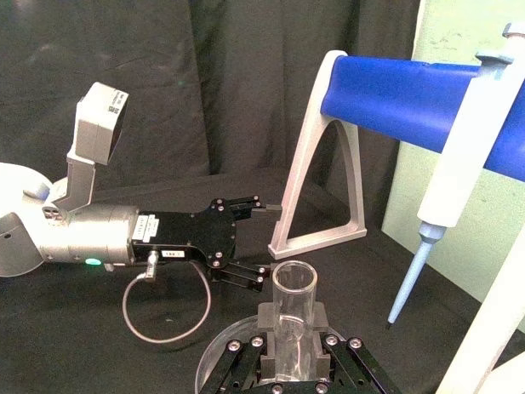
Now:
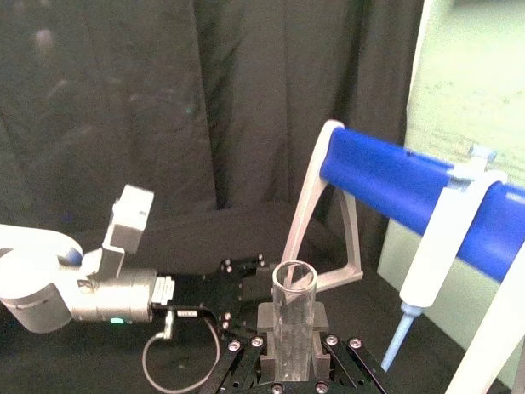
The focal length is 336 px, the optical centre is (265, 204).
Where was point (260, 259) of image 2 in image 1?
[256, 200]
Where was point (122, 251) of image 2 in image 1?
[92, 162]
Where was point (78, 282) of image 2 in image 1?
[45, 211]
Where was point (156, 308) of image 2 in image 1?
[137, 246]
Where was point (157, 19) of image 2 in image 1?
out of view
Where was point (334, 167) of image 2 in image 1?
[338, 98]
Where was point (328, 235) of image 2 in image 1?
[329, 197]
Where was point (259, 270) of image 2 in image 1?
[254, 211]
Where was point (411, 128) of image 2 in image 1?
hidden
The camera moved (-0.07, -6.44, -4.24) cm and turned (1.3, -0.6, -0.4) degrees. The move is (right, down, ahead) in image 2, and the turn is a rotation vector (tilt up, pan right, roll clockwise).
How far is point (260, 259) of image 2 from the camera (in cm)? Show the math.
Same point in image 1: (256, 200)
Lens distortion: small
Without the rotation = (256, 200) rotated by (-1.3, 0.6, 0.4) degrees = (260, 208)
Parallax in y = 208 - 259 = -51 px
Pixels from centre = 208 - 204 = 4 px
Depth = (focal length * move down - pixels from centre * move ahead) / parallax = (336 * (-6.44) - 4 * (-4.24)) / (-51) = (-2163.84 - (-16.96)) / (-51) = -2146.88 / (-51) = 42.1 cm
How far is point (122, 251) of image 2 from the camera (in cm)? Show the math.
Same point in image 1: (92, 162)
Lens distortion: small
Without the rotation = (92, 162) rotated by (-1.3, 0.6, 0.4) degrees = (97, 169)
Parallax in y = 169 - 251 = -82 px
Pixels from centre = 169 - 204 = -35 px
Depth = (focal length * move down - pixels from centre * move ahead) / parallax = (336 * (-6.44) - (-35) * (-4.24)) / (-82) = (-2163.84 - 148.4) / (-82) = -2312.24 / (-82) = 28.2 cm
